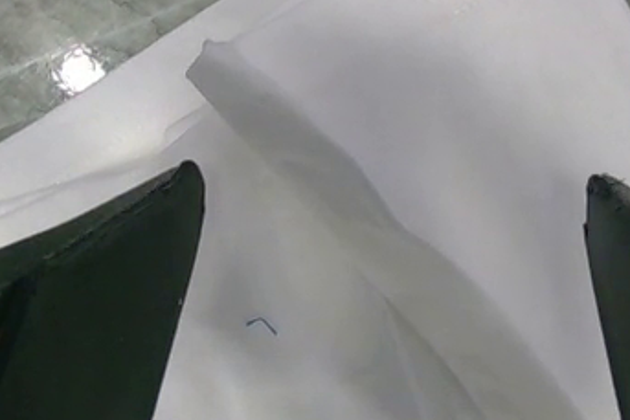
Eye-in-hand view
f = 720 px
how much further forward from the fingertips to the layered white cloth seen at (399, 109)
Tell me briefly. 3 cm forward.
